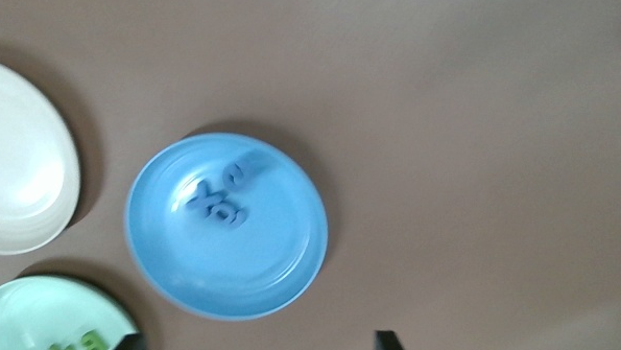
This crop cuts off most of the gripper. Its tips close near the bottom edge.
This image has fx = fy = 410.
- How far off are the gripper fingertips from the plate at (17, 175)?
- approximately 392 mm
